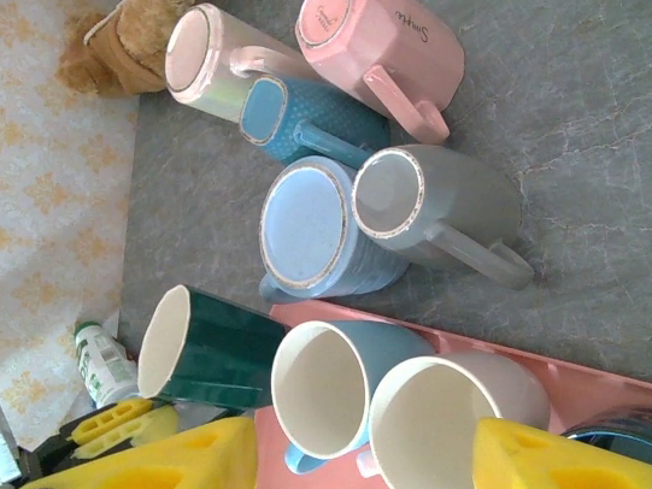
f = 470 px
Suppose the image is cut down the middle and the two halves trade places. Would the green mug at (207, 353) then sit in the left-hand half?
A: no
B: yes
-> A
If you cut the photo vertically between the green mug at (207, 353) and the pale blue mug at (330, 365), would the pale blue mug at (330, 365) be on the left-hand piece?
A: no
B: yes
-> A
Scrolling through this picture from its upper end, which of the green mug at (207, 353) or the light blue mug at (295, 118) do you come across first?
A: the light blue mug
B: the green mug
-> A
